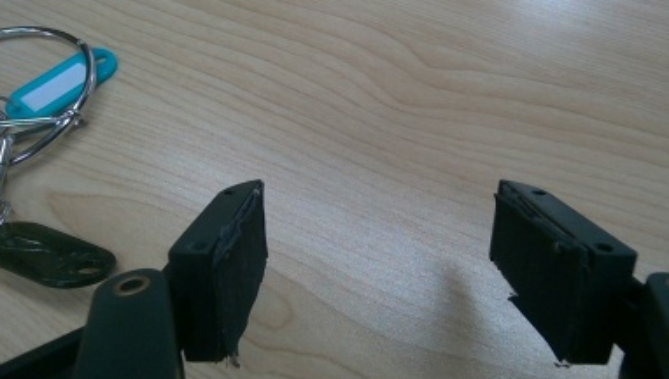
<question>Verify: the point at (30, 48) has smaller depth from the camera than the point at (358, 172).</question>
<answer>no</answer>
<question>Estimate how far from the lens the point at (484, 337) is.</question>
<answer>11.4 centimetres</answer>
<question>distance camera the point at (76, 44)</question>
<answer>17.7 centimetres</answer>
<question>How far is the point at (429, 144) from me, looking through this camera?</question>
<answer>14.7 centimetres</answer>
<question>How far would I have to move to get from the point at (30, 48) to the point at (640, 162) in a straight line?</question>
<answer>26.9 centimetres</answer>
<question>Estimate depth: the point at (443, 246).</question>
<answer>12.8 centimetres</answer>
